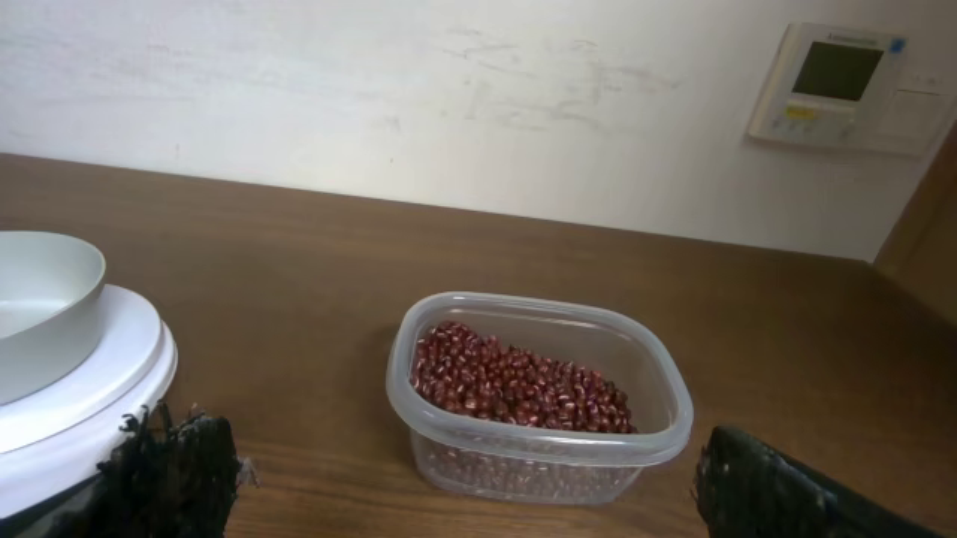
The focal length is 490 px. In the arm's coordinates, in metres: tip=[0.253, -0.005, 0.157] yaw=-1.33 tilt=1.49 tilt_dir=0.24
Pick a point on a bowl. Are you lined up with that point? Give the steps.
Bowl: pixel (51, 263)
Going straight down, the gripper lands: below the picture
Gap right in the picture ≈ -0.252 m
Gap up in the picture ≈ 0.190 m
Picture right, in the arm's axes = (cos(yaw), sin(yaw)) = (cos(-1.33), sin(-1.33)) = (0.238, -0.971)
Picture up, in the arm's axes = (-sin(yaw), cos(yaw)) = (0.971, 0.238)
Move = gap right × picture right + gap up × picture up = -0.252 × (0.238, -0.971) + 0.190 × (0.971, 0.238) = (0.125, 0.290) m
Target = tip + move = (0.253, -0.005) + (0.125, 0.290) = (0.378, 0.285) m
Length of the move = √(0.125² + 0.290²) = 0.316 m
Lined up (within 0.02 m)? 0.316 ≥ 0.02, so no
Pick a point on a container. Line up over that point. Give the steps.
Container: pixel (483, 458)
Going straight down, the gripper lands: below the picture
Gap right in the picture ≈ 0.018 m
Gap up in the picture ≈ 0.097 m
Picture right, in the arm's axes = (cos(yaw), sin(yaw)) = (cos(-1.33), sin(-1.33)) = (0.238, -0.971)
Picture up, in the arm's axes = (-sin(yaw), cos(yaw)) = (0.971, 0.238)
Move = gap right × picture right + gap up × picture up = 0.018 × (0.238, -0.971) + 0.097 × (0.971, 0.238) = (0.098, 0.006) m
Target = tip + move = (0.253, -0.005) + (0.098, 0.006) = (0.351, 0.001) m
Length of the move = √(0.098² + 0.006²) = 0.098 m
Lined up before the move (within 0.02 m)? 0.098 ≥ 0.02, so no
